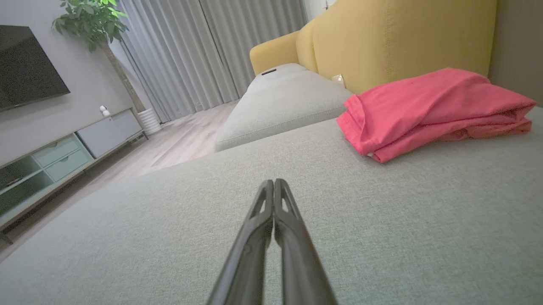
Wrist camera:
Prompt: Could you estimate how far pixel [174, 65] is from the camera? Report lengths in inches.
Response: 141

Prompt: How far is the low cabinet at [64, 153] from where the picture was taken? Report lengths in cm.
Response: 184

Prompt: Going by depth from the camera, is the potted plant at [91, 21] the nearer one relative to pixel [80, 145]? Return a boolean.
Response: false

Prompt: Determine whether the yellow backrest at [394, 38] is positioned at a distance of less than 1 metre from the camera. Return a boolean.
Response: true

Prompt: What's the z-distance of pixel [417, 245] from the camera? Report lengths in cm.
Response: 17

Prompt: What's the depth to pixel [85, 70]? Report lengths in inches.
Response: 104

